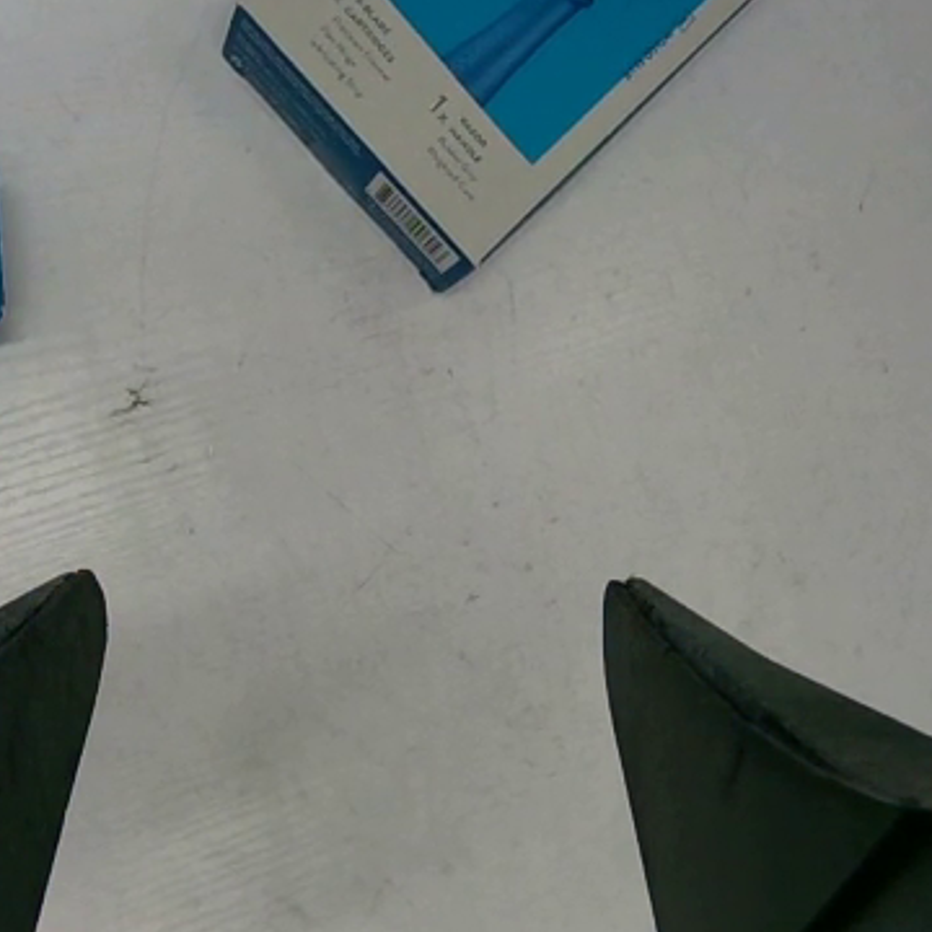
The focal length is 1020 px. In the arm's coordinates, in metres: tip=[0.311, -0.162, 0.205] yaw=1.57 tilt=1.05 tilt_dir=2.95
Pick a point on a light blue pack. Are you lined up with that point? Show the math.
Light blue pack: pixel (462, 40)
Going straight down, the gripper lands at: (199, 600)
Error right in the picture ~ 0.074 m
Error up in the picture ~ 0.184 m
Picture right, in the arm's axes = (cos(yaw), sin(yaw)) = (cos(1.57), sin(1.57)) = (0.001, 1.000)
Picture up, in the arm's axes = (-sin(yaw), cos(yaw)) = (-1.000, 0.001)
Move = error right * picture right + error up * picture up = 0.074 * (0.001, 1.000) + 0.184 * (-1.000, 0.001) = (-0.184, 0.074) m
Goal = tip + move = (0.311, -0.162) + (-0.184, 0.074) = (0.127, -0.088) m
Distance to move = sqrt((-0.184)**2 + 0.074**2) = 0.198 m
Lined up (within 0.02 m)? 0.198 >= 0.02, so no
